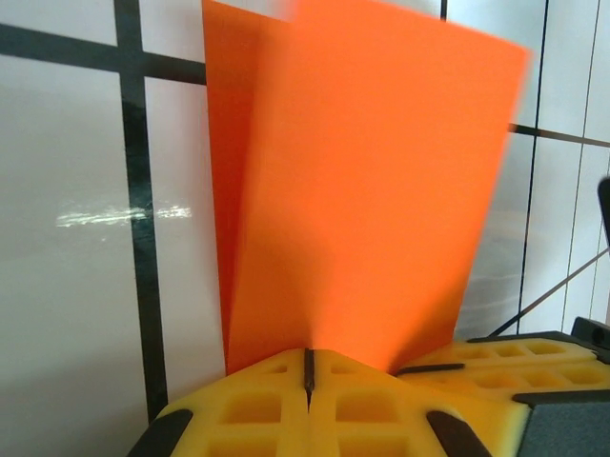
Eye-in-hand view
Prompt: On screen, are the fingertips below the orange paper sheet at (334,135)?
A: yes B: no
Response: A: yes

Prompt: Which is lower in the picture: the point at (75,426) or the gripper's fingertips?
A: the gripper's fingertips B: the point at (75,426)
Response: B: the point at (75,426)

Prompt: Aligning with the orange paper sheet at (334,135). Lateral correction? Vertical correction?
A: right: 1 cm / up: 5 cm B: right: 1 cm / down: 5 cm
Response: A: right: 1 cm / up: 5 cm

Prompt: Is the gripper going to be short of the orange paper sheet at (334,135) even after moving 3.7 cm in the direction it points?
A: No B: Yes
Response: A: No

